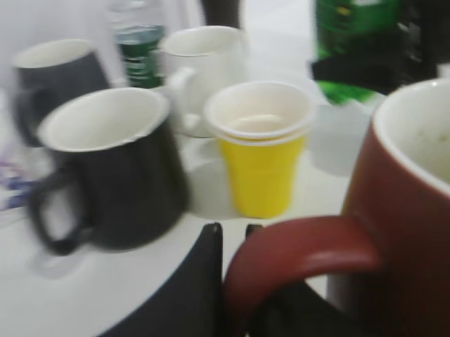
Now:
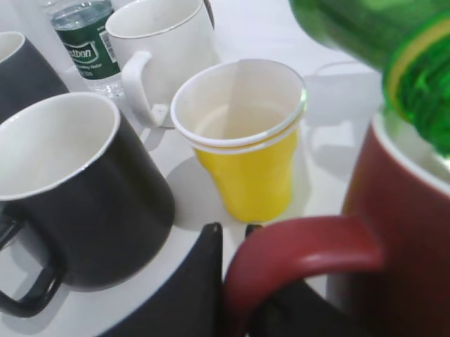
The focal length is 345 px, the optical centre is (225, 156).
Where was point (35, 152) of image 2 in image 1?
[88, 130]
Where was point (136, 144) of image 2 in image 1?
[171, 135]
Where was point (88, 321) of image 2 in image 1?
[104, 274]
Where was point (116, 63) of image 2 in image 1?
[159, 77]
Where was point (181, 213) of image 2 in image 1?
[193, 203]
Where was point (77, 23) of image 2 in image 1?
[134, 40]
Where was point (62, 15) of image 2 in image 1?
[122, 33]
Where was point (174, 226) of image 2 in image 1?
[185, 213]
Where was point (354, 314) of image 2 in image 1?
on the gripper
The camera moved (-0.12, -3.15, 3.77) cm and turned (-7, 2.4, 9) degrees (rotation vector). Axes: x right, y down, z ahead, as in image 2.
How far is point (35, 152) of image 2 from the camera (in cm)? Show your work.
Same point in image 1: (88, 130)
Lens distortion: small
With the camera's turn undone = (88, 130) rotated by (7, -2.4, -9) degrees = (63, 110)
Disparity in y = 110 - 152 = -42 px
Pixels from centre = 110 - 156 = -46 px
Depth = (focal length × move down - pixels from centre × move ahead) / disparity = (345 × (-3.15) - (-46) × 3.77) / (-42) = (-1086.75 - (-173.42)) / (-42) = -913.33 / (-42) = 21.7 cm
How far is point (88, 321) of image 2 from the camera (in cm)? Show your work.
Same point in image 1: (104, 274)
Lens distortion: small
With the camera's turn undone = (104, 274) rotated by (7, -2.4, -9) degrees = (109, 248)
Disparity in y = 248 - 321 = -73 px
Pixels from centre = 248 - 156 = 92 px
Depth = (focal length × move down - pixels from centre × move ahead) / disparity = (345 × (-3.15) - 92 × 3.77) / (-73) = (-1086.75 - 346.84) / (-73) = -1433.59 / (-73) = 19.6 cm
